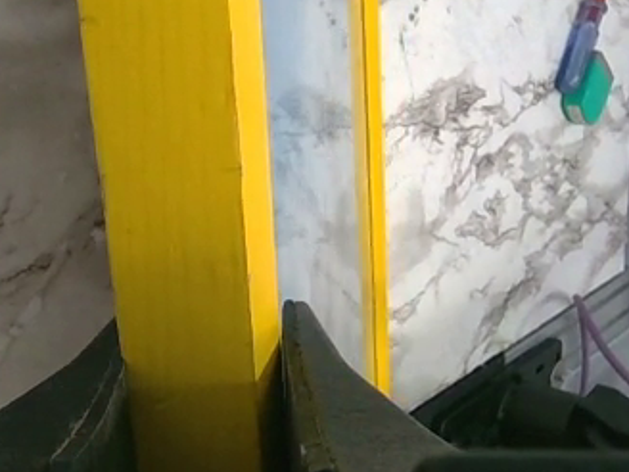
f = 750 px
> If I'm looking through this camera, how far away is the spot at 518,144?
590 mm
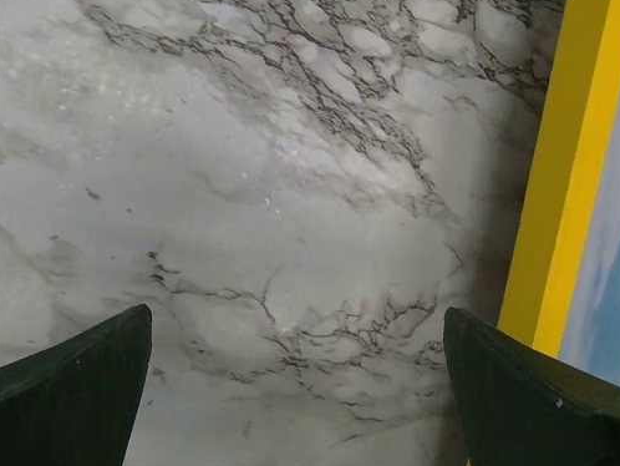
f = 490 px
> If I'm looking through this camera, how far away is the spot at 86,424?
106 mm
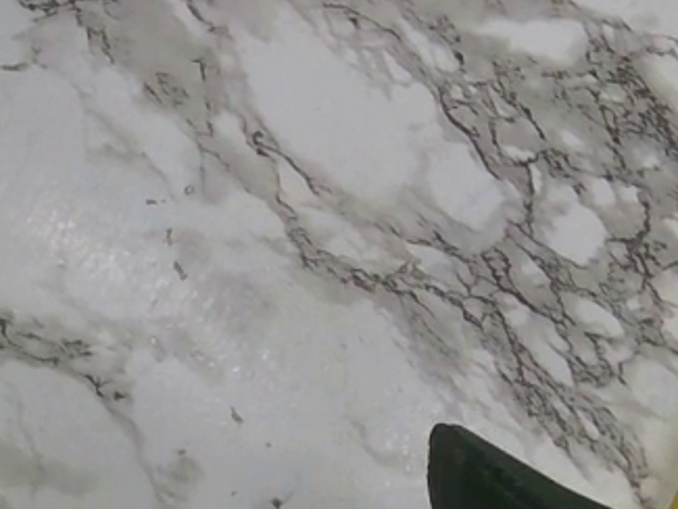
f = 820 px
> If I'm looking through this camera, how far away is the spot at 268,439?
279 mm
